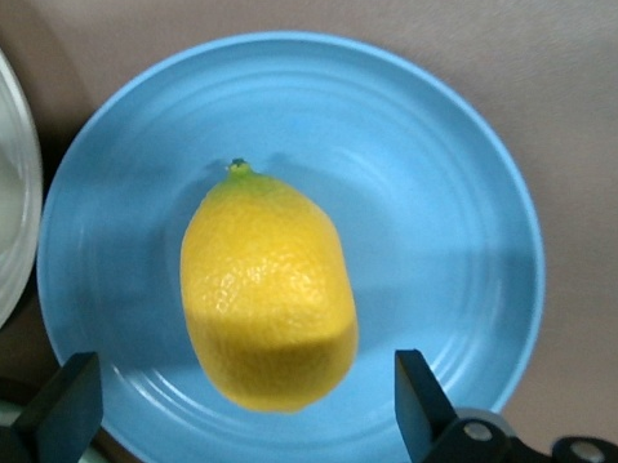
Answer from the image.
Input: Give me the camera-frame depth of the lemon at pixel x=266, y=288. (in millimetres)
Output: approximately 152 mm
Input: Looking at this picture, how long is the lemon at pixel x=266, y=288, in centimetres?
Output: approximately 8.8 cm
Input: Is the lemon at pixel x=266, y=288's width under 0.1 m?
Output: yes
